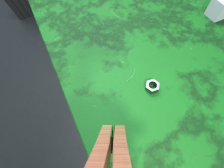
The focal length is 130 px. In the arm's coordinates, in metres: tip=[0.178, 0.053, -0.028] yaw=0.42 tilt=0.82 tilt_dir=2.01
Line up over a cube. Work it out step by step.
Cube: pixel (220, 9)
Spot straight below the gripper: (117, 138)
Offset right in the picture ≈ 0.190 m
Offset up in the picture ≈ 0.227 m
Picture right, in the arm's axes = (cos(yaw), sin(yaw)) = (cos(0.42), sin(0.42)) = (0.913, 0.408)
Picture up, in the arm's axes = (-sin(yaw), cos(yaw)) = (-0.408, 0.913)
Move = offset right · picture right + offset up · picture up = 0.190 · (0.913, 0.408) + 0.227 · (-0.408, 0.913) = (0.081, 0.285) m
New position = tip + move = (0.178, 0.053) + (0.081, 0.285) = (0.259, 0.338) m
Length of the move = √(0.081² + 0.285²) = 0.296 m
Lined up before moving (within 0.02 m)? 0.296 ≥ 0.02, so no
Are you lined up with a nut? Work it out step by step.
Nut: pixel (152, 83)
Spot straight below the gripper: (117, 138)
Offset right in the picture ≈ 0.053 m
Offset up in the picture ≈ 0.080 m
Picture right, in the arm's axes = (cos(yaw), sin(yaw)) = (cos(0.42), sin(0.42)) = (0.913, 0.408)
Picture up, in the arm's axes = (-sin(yaw), cos(yaw)) = (-0.408, 0.913)
Move = offset right · picture right + offset up · picture up = 0.053 · (0.913, 0.408) + 0.080 · (-0.408, 0.913) = (0.016, 0.095) m
New position = tip + move = (0.178, 0.053) + (0.016, 0.095) = (0.194, 0.148) m
Length of the move = √(0.016² + 0.095²) = 0.096 m
Lined up (within 0.02 m)? 0.096 ≥ 0.02, so no
